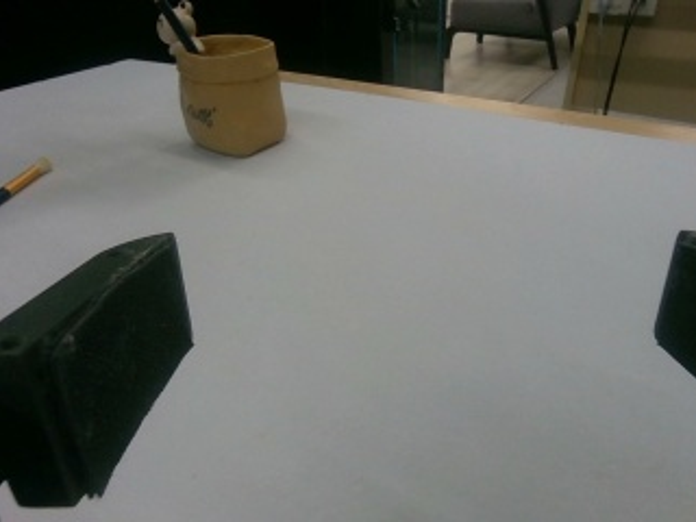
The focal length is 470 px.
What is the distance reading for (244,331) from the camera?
22.1cm

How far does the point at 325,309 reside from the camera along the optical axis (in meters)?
0.229

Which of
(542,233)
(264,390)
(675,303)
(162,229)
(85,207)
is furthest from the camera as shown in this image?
(85,207)

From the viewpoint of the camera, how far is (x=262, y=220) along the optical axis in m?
0.303

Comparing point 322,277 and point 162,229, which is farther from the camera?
point 162,229

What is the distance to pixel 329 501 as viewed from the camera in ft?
0.500

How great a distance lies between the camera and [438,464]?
0.519 ft

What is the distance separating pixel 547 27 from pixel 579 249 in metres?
3.370

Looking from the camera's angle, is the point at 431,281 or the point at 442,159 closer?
the point at 431,281

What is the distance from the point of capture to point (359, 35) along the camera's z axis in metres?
1.544

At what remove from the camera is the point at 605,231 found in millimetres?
260

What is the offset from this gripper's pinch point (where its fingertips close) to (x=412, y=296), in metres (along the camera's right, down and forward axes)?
(0.013, 0.011, 0.120)

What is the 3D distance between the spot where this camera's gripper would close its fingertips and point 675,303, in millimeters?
51

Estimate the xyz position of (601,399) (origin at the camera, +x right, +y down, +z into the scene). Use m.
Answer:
(0.096, 0.052, 0.171)

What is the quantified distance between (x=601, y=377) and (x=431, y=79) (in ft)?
6.967

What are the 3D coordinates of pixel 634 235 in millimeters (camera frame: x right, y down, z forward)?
(162, -14, 254)

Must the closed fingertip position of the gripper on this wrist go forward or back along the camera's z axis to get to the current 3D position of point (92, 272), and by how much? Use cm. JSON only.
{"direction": "back", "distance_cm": 3.6}

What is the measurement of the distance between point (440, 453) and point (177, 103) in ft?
1.551

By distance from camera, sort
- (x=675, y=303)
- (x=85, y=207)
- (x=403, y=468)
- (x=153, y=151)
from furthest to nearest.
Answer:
1. (x=153, y=151)
2. (x=85, y=207)
3. (x=403, y=468)
4. (x=675, y=303)

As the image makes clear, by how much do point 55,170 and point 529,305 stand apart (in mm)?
369

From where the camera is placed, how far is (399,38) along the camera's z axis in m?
1.698

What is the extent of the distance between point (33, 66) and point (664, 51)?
1.622m

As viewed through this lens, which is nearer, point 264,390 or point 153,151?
point 264,390

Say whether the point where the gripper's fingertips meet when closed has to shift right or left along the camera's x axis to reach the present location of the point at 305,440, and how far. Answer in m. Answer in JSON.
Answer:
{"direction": "left", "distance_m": 0.034}

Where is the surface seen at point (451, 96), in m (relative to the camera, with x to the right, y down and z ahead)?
(0.122, -0.193, 0.545)

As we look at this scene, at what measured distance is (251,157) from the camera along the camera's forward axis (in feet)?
1.264

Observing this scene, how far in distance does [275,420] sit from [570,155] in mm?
293
